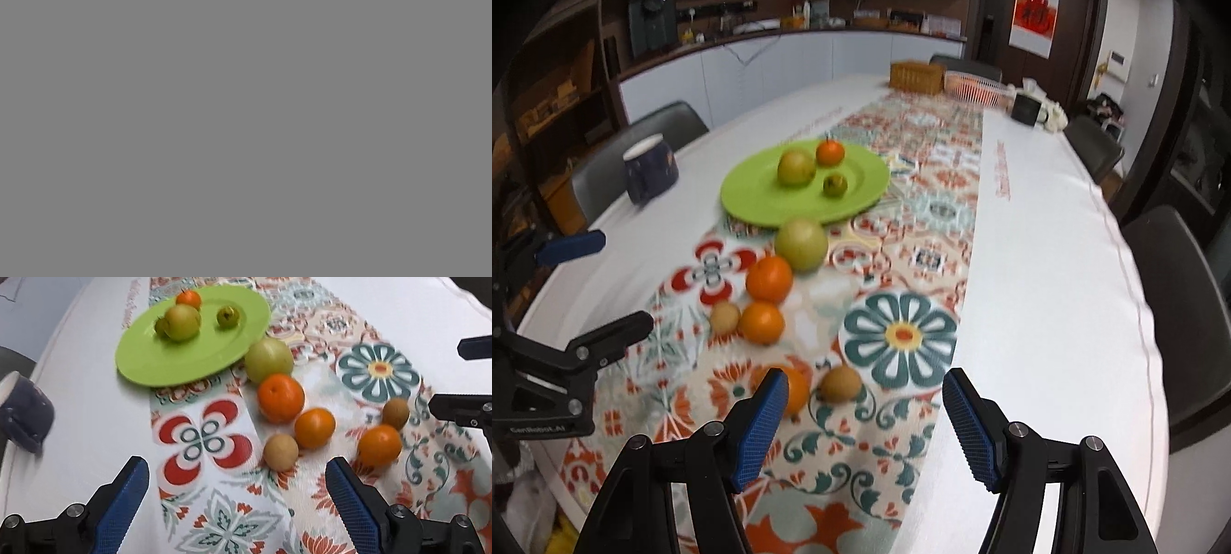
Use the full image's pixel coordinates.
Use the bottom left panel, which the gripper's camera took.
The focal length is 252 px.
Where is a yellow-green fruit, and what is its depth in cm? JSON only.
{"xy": [181, 321], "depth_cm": 29.9}
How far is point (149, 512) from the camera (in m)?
0.191
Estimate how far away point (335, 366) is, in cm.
25.5
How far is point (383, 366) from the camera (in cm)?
24.1
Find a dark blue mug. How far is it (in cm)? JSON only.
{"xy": [21, 415], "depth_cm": 23.7}
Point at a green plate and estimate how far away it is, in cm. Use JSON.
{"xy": [158, 368], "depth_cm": 29.8}
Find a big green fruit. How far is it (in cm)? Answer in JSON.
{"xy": [269, 359], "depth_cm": 22.9}
